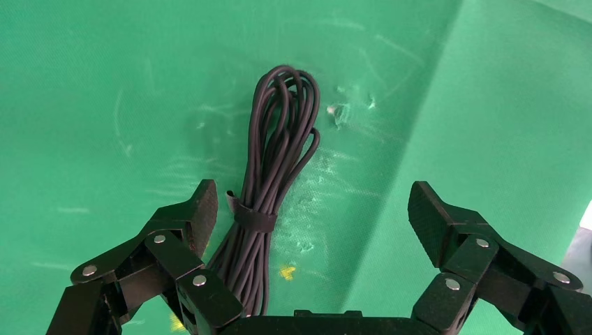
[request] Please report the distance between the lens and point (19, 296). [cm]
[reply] 20.4 cm
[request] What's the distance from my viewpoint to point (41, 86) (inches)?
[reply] 7.2 in
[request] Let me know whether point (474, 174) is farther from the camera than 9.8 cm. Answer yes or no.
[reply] yes
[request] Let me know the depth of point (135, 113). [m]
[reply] 0.190 m
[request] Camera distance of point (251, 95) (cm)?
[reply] 19.3 cm
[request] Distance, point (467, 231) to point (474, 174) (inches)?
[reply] 4.6 in
